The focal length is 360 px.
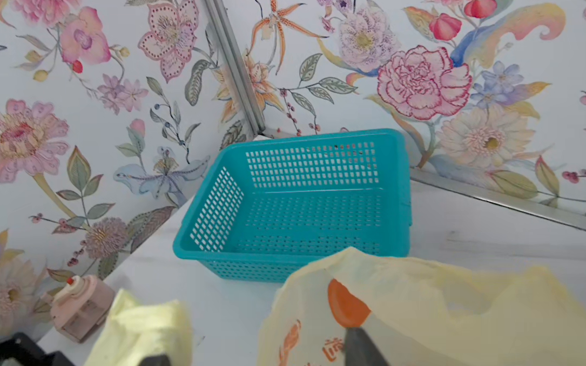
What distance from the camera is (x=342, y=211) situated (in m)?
0.675

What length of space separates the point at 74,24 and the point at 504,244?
2.563ft

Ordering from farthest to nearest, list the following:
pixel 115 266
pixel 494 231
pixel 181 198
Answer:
pixel 181 198
pixel 115 266
pixel 494 231

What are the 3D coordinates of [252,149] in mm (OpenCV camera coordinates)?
(-85, -66, 724)

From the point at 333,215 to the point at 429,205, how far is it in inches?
6.34

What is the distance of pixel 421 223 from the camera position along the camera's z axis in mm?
619

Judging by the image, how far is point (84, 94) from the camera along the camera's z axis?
651mm

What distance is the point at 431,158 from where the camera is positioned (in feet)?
2.294

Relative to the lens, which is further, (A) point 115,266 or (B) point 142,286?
(A) point 115,266

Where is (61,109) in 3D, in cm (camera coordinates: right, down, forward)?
(-43.2, -12.9, 62.8)

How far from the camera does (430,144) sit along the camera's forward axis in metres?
0.682

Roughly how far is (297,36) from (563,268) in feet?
1.805

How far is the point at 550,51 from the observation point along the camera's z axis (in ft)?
1.588

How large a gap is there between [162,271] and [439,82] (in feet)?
1.912

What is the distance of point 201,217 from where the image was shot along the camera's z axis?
0.638m

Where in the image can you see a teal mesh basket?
(293,204)

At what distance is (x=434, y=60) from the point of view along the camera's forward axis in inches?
22.86
